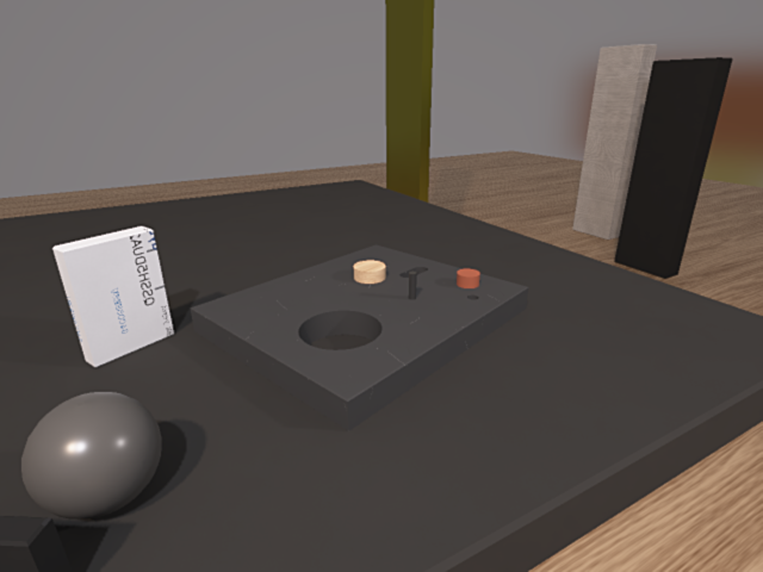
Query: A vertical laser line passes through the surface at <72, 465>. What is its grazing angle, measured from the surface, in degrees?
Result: 30 degrees
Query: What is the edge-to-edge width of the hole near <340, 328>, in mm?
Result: 44 mm
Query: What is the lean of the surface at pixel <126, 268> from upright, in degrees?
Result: 0 degrees
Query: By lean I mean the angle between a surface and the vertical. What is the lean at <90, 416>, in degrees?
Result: 70 degrees
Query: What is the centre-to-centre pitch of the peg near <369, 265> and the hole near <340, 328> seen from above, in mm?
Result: 73 mm
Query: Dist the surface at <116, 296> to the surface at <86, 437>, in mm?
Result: 118 mm
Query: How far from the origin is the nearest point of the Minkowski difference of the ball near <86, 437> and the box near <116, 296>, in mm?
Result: 78 mm
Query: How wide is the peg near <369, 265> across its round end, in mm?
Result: 21 mm
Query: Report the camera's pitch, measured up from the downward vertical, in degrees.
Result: 67 degrees
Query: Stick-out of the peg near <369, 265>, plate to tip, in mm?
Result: 8 mm
